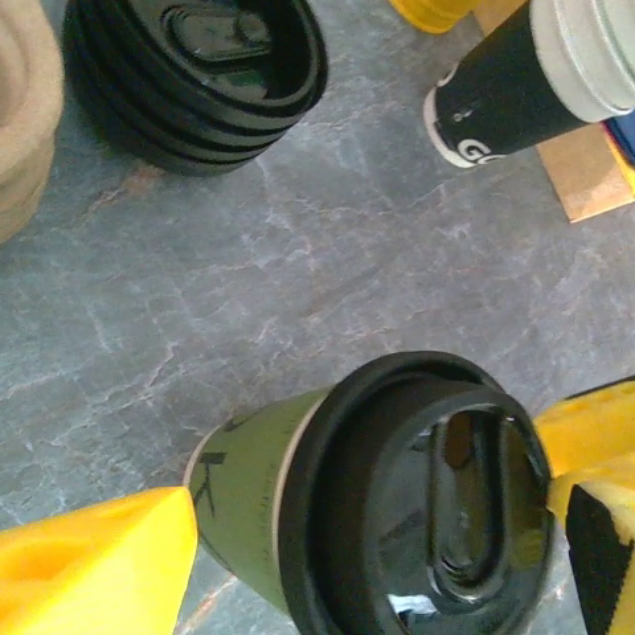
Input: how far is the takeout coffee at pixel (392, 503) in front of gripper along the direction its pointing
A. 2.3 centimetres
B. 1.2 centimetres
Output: A.
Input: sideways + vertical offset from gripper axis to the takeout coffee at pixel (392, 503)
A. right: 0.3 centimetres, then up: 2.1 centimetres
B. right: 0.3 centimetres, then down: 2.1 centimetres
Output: B.
